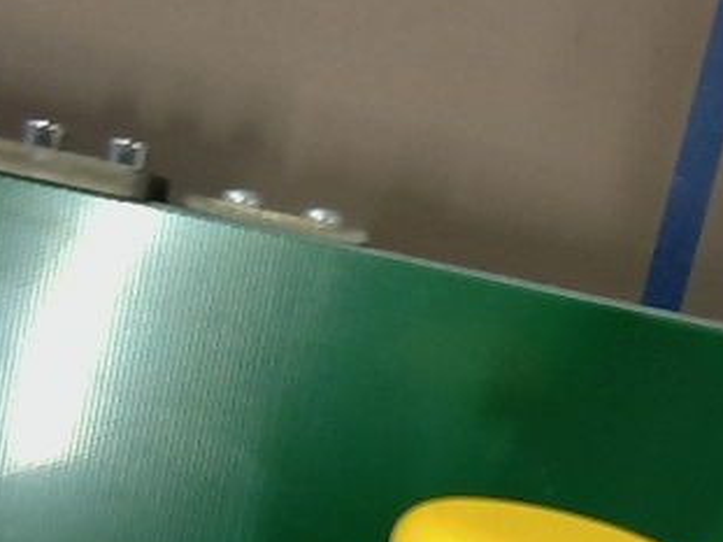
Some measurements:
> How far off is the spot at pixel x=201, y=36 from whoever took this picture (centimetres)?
~25.4cm
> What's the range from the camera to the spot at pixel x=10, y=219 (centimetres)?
~18.6cm
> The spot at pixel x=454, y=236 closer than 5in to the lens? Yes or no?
no
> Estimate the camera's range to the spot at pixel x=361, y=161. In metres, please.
~0.255m
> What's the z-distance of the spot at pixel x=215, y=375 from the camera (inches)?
~7.4in
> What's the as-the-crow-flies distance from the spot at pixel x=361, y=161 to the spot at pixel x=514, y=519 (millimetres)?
~125mm
